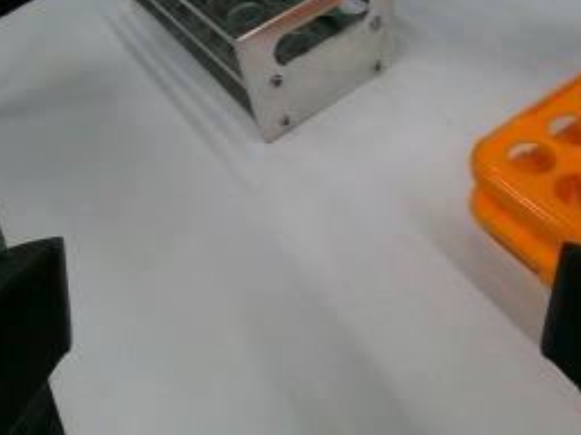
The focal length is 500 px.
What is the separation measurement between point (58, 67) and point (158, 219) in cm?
21.2

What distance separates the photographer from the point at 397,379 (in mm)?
212

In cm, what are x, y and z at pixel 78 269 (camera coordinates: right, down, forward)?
(-12.3, 3.0, 27.8)

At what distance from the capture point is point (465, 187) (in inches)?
10.32

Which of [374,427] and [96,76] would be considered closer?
[374,427]

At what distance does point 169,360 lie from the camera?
235 millimetres

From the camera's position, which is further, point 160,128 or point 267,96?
point 160,128

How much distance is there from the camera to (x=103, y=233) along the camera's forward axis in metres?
0.29

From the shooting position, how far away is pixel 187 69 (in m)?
0.37

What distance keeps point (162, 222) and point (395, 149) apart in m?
0.14

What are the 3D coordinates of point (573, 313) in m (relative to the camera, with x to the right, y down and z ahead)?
(0.048, 0.017, 0.089)

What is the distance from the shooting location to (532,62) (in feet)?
1.00

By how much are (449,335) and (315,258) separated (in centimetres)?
7.3

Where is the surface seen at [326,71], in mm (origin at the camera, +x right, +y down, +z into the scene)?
(21, -87, 297)

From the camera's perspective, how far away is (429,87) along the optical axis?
0.31m

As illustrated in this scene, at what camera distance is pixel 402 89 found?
31.2cm

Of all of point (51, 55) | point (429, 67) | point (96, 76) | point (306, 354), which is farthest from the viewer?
point (51, 55)

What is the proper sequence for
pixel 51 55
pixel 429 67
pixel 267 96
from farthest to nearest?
pixel 51 55 > pixel 429 67 > pixel 267 96

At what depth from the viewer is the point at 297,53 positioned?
0.921 ft

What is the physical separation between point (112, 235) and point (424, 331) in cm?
18.1

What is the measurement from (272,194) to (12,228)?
0.17 m

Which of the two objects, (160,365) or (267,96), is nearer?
(160,365)

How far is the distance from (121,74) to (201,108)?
92 mm
